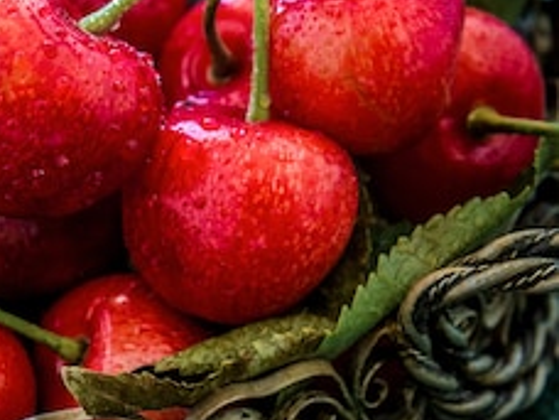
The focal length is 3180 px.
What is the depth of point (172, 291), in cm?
31.1
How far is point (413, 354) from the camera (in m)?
0.314
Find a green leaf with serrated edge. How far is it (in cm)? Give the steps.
Position in the image: (234, 342)
Edge pixels: (94, 413), (368, 271)
Apparent span = √((368 - 94)² + (413 - 271)²) = 309 px
Physical span ≈ 3.0 cm
Depth = focal length × physical span / apparent span = 3180 × 3.0 / 309 = 30.9 cm
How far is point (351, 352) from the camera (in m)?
0.315
